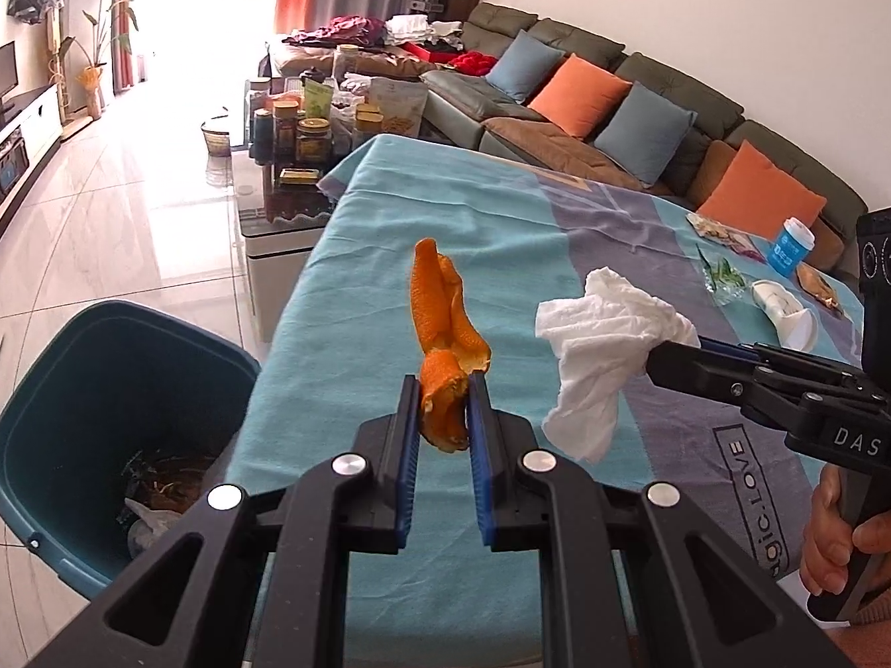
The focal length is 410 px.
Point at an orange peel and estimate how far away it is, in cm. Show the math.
Location: (453, 347)
Opposite edges: (421, 346), (484, 341)
Span in pixels = √((484 − 421)² + (346 − 341)²) = 63 px
Actual span ≈ 2.0 cm
Depth = focal length × actual span ÷ span in pixels = 410 × 2.0 ÷ 63 = 13.0 cm
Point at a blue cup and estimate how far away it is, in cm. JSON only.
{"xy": [784, 249], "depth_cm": 42.5}
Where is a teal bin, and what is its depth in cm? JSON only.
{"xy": [129, 377], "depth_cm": 25.5}
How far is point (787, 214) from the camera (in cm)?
101.9
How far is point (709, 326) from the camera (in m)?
0.294
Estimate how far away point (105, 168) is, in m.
1.522
